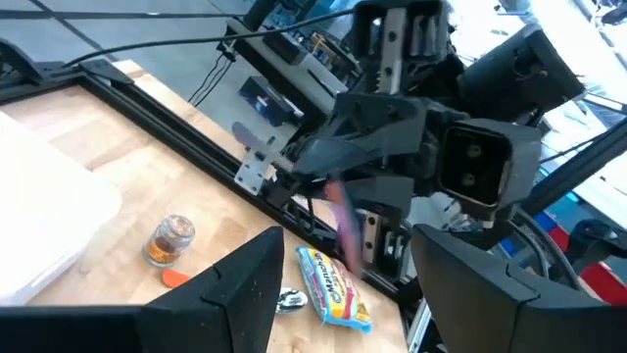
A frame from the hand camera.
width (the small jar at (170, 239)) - 40 mm
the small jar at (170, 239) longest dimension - 66 mm
